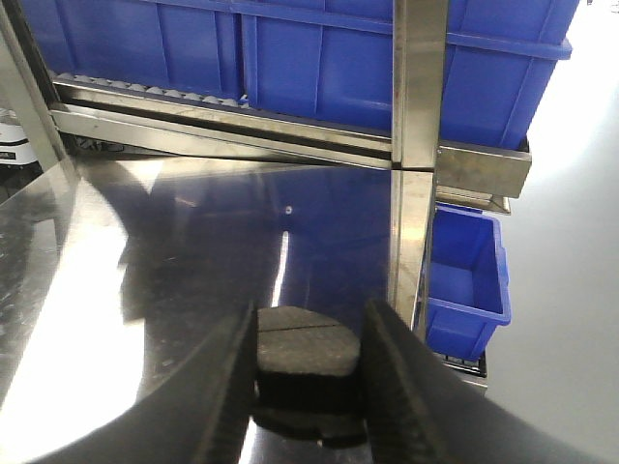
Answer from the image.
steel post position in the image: (416, 146)
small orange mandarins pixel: small orange mandarins not found
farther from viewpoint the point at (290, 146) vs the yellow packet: no yellow packet in this image
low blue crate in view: yes
